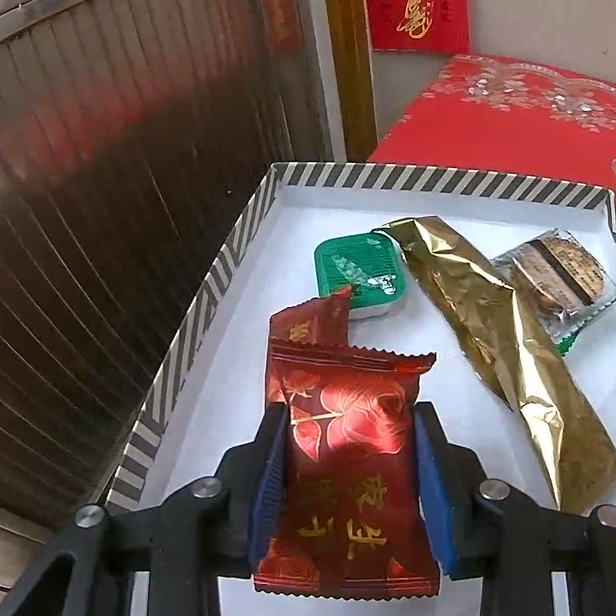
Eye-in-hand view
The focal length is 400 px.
Q: Width of the green tub please. (in centimetres)
A: 4.5
Q: Which is the more faraway one, the small red wrapper or the red foil packet @ (x=345, y=457)?
A: small red wrapper
Q: Depth-wise, which is further back, the long gold packet @ (x=508, y=354) or the striped box?
A: striped box
Q: Length of the straight line joining the small red wrapper @ (x=310, y=320) and the red foil packet @ (x=345, y=457), in centimetres?
A: 7.8
Q: camera to the green tub distance pls
(in centimetres)
A: 20.2
